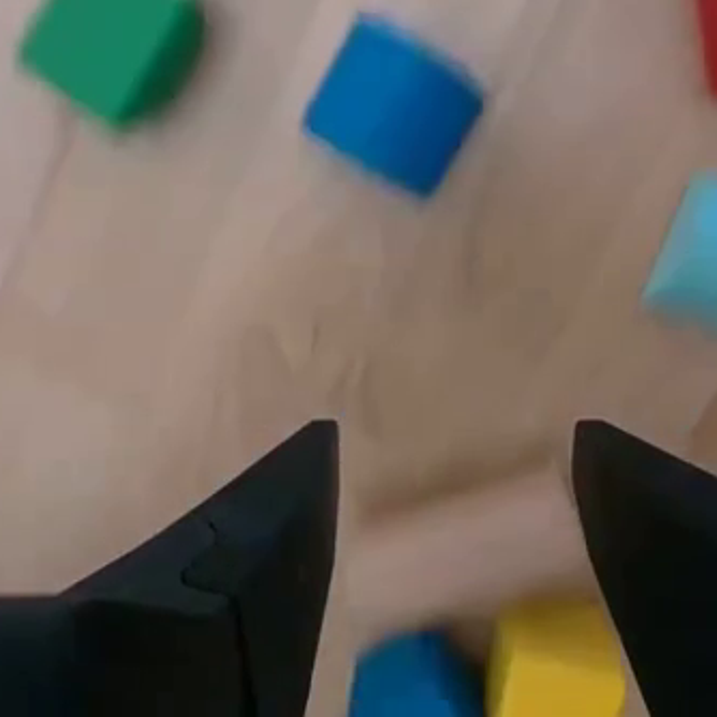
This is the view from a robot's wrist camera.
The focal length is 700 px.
<question>How far is the yellow cube at (557, 660) displaced sideways from the gripper fingers? No need to be exact.</question>
<answer>I'd say 3 cm right.</answer>
<question>Is the gripper's aim off the plain wooden cylinder at (443, 557) by no more than 4 cm? (yes/no)</question>
<answer>No.</answer>
